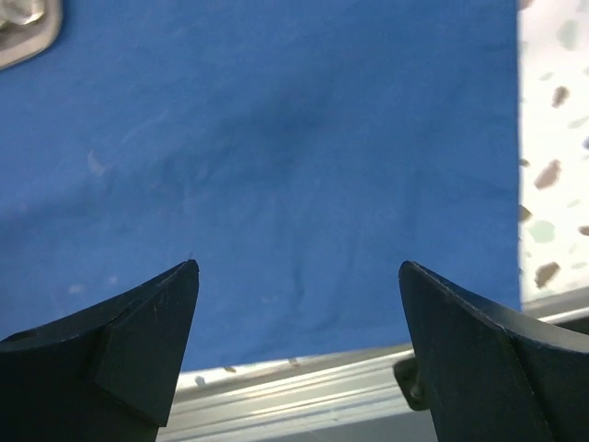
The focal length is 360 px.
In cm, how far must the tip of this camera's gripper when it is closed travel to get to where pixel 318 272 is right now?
15.9

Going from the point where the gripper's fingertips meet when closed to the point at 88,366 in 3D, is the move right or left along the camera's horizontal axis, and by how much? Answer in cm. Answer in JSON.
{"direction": "left", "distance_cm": 4.2}

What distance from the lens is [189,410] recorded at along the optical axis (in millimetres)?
427

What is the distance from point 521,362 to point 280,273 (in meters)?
0.251

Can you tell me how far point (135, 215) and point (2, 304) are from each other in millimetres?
200

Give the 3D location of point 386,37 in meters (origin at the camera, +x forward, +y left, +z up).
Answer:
(0.215, -0.050, 0.113)

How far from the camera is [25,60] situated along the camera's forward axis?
23.5cm

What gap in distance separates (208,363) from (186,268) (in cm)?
28.3

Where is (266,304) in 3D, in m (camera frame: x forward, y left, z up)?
(0.329, 0.032, -0.070)

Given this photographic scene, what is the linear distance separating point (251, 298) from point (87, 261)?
0.502ft

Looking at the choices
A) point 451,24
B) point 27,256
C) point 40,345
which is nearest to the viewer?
point 40,345

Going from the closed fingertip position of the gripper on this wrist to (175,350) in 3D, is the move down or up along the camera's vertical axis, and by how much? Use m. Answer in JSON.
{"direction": "down", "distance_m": 0.024}

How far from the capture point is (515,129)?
0.237m

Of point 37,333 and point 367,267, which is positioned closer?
point 37,333

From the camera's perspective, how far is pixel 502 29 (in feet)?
0.682

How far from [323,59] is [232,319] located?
23.9 cm

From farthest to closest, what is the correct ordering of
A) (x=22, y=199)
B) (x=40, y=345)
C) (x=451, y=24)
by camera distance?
1. (x=22, y=199)
2. (x=451, y=24)
3. (x=40, y=345)

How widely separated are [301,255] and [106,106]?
0.589ft

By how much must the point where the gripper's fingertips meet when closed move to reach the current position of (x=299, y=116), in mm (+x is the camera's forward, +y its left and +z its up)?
(92, 0, 91)

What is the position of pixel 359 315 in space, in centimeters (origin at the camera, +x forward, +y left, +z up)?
(32.8, -5.2, -8.0)

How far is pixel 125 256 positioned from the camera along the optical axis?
1.048 feet

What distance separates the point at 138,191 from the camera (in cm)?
28.3

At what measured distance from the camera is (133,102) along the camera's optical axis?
0.804 feet

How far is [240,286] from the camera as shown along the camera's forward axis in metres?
0.321

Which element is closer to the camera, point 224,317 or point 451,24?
point 451,24

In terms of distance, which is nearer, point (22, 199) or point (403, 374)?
point (22, 199)

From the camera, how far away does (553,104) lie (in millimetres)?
229
